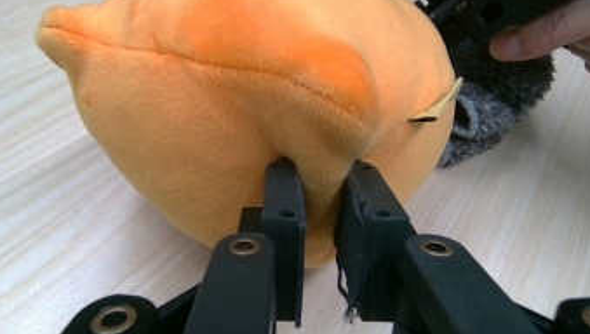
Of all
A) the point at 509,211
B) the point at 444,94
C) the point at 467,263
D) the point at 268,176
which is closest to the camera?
the point at 467,263

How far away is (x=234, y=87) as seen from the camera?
99 millimetres

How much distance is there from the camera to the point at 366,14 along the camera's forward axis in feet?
0.360

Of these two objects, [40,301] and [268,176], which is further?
[40,301]

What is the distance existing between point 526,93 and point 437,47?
11.1 cm

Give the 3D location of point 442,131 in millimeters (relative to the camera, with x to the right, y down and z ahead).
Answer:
(51, -12, 132)

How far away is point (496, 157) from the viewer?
9.14 inches

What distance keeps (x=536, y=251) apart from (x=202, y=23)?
188 mm

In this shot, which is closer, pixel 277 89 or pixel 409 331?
pixel 409 331

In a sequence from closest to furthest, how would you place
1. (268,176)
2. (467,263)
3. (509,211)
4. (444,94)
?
1. (467,263)
2. (268,176)
3. (444,94)
4. (509,211)

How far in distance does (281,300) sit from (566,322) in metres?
0.048

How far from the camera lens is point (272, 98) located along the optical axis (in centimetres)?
8.9

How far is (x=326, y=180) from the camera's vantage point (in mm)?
93

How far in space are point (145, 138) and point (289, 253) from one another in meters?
0.062

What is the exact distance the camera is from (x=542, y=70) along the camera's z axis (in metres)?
0.215

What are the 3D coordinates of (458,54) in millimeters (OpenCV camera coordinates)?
(94, -65, 220)

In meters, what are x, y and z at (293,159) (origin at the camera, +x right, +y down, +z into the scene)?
(-0.001, -0.002, 0.094)

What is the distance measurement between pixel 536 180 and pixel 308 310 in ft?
0.534

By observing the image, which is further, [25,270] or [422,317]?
[25,270]

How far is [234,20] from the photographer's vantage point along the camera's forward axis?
3.92 inches

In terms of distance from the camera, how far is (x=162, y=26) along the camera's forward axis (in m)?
0.096

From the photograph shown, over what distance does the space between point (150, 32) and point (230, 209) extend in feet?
0.165

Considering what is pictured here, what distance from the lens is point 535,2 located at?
0.158 meters
